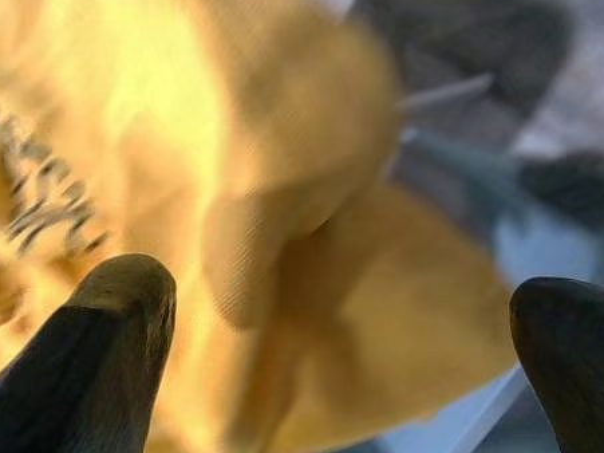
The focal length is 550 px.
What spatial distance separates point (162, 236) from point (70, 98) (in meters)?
0.081

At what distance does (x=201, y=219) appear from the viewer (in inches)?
5.19

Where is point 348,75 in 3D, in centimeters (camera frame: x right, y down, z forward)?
(1.1, -3.6, 13.3)

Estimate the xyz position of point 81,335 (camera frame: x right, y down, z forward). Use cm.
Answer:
(-2.8, 1.4, 6.9)

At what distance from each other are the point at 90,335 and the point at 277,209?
0.061 meters

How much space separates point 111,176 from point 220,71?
63 mm

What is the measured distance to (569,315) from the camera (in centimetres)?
8.0

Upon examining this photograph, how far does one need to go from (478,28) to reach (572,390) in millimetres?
903

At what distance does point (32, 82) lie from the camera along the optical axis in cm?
20.3

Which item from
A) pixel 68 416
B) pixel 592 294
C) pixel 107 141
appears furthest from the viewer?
pixel 107 141

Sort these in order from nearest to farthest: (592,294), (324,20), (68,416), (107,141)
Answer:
(68,416) → (592,294) → (324,20) → (107,141)

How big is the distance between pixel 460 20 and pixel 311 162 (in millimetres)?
881

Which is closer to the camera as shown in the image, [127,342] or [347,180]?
[127,342]

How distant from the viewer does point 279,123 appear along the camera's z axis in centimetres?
12.2

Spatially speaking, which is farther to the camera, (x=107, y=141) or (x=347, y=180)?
(x=107, y=141)

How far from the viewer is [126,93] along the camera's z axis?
0.537 feet

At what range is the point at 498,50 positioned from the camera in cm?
85.0

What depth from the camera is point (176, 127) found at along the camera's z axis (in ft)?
0.469

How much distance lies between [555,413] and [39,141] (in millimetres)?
192

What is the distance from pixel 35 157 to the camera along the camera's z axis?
205 mm

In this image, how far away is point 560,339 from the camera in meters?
0.082

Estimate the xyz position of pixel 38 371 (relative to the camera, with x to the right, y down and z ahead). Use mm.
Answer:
(-31, 17, 63)

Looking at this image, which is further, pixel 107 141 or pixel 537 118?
pixel 537 118
